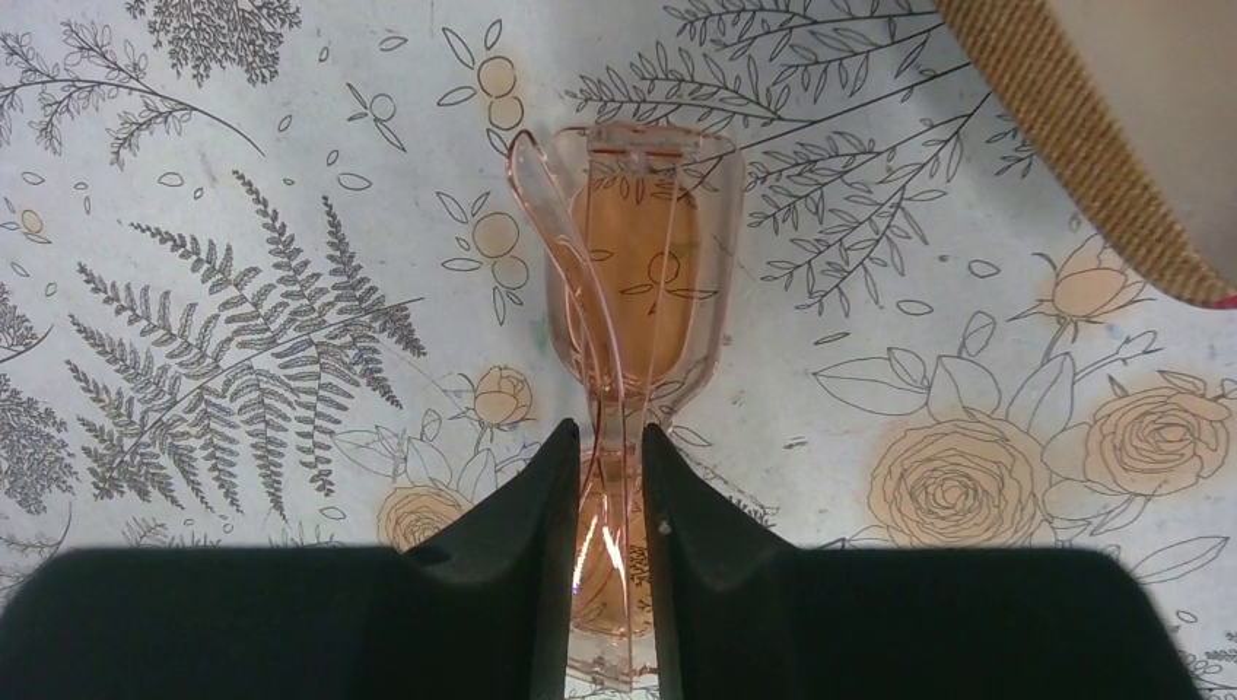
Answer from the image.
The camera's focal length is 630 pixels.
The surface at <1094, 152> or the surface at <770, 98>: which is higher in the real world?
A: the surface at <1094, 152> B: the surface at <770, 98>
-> A
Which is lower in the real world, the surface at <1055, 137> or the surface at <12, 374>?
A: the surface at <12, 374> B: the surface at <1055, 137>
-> A
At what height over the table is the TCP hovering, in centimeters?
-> 1.6 centimeters
